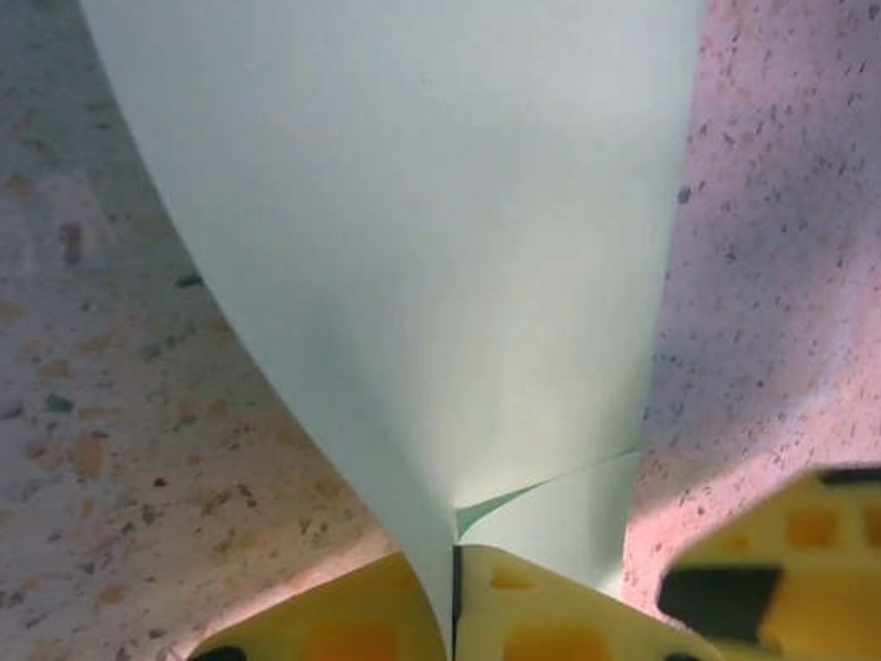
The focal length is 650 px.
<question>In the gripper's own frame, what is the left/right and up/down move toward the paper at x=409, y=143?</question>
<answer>0.3 inches left; 2.2 inches up</answer>
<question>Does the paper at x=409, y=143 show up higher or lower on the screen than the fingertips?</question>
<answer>Higher</answer>
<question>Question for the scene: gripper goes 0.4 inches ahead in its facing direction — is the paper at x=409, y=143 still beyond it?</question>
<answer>Yes</answer>
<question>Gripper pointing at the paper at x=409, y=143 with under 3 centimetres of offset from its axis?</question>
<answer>No</answer>
